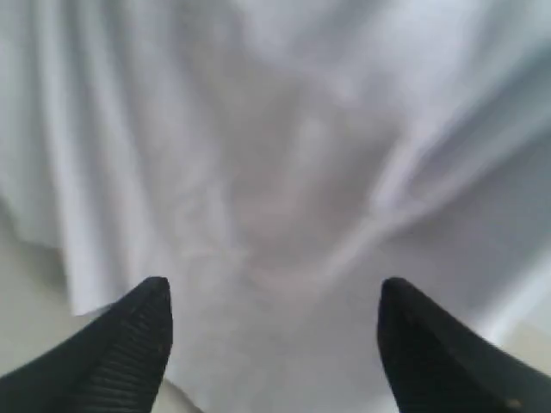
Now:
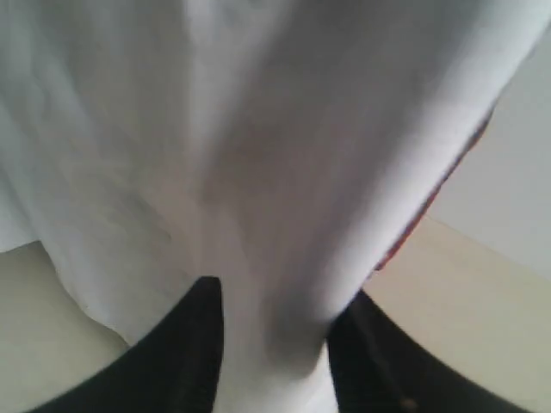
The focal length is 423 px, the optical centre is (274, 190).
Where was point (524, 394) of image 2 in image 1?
out of view
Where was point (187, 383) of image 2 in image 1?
on the gripper
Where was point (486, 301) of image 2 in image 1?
hidden
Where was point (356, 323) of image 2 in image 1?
on the gripper
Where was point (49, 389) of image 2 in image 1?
out of view
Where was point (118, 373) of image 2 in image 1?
on the gripper
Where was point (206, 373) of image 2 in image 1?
on the gripper
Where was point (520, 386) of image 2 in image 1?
out of view
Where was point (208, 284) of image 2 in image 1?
on the gripper
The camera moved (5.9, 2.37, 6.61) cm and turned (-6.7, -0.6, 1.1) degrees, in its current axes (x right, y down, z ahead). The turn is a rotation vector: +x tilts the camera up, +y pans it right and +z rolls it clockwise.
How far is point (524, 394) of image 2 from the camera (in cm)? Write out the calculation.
Match in image 1: out of view, so can't triangulate
Depth ≈ 35.8 cm
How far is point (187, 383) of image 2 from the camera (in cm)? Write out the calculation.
Match in image 1: it moves with the camera, so can't triangulate
Depth ≈ 7.7 cm
